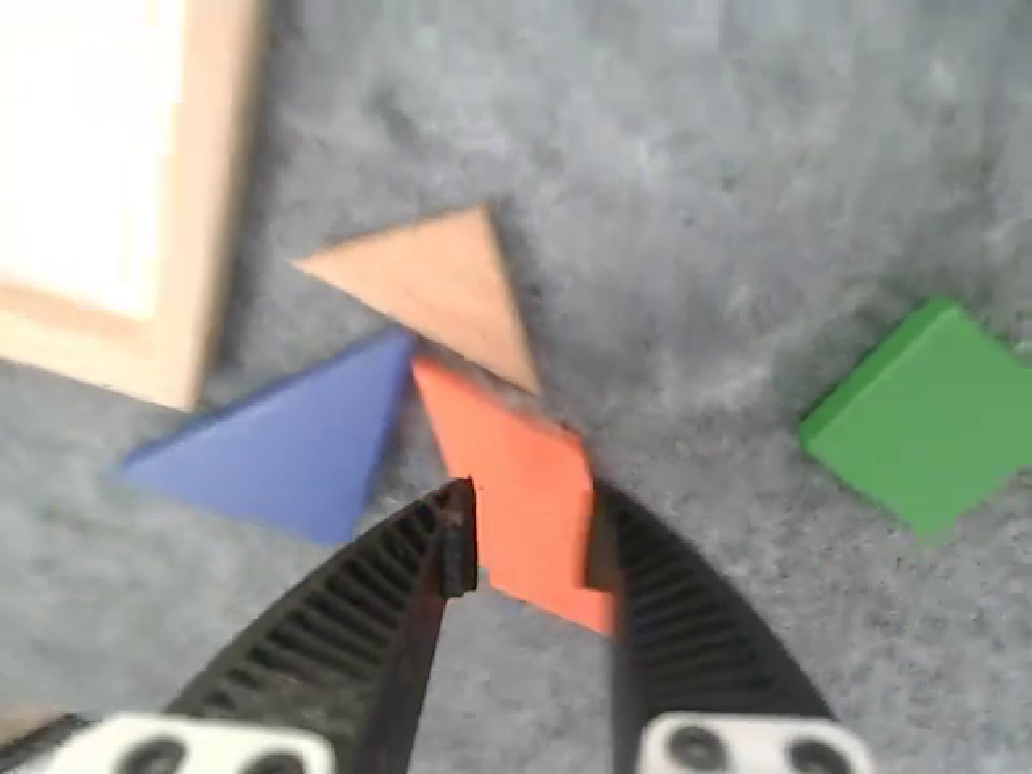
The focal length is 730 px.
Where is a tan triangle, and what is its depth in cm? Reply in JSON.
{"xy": [434, 284], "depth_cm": 12.2}
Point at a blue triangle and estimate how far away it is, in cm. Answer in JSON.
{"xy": [282, 452], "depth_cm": 13.6}
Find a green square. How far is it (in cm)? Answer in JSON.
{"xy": [926, 410], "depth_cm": 12.9}
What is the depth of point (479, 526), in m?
0.141
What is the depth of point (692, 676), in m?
0.084
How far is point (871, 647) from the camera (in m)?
0.162
